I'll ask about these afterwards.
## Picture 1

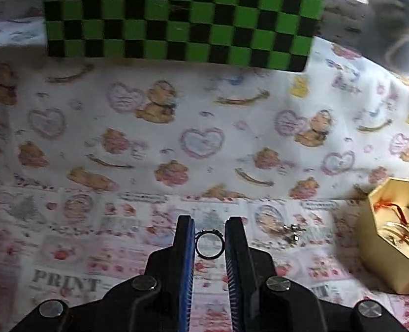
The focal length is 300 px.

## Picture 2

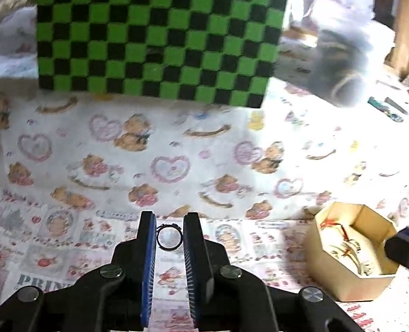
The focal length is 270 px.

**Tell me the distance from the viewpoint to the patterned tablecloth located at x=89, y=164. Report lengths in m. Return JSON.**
{"answer_m": 0.236}

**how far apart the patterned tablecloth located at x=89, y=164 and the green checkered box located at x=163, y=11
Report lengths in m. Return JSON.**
{"answer_m": 0.155}

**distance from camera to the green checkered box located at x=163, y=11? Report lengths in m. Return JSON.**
{"answer_m": 0.151}

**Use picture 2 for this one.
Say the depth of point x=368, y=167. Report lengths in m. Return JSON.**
{"answer_m": 0.297}

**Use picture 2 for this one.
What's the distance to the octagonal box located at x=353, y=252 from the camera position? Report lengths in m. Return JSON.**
{"answer_m": 0.280}

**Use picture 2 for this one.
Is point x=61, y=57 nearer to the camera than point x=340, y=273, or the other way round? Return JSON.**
{"answer": "point x=61, y=57"}

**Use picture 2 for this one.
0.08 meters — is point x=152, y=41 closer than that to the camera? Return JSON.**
{"answer": false}

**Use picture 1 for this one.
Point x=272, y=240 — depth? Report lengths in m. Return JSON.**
{"answer_m": 0.257}

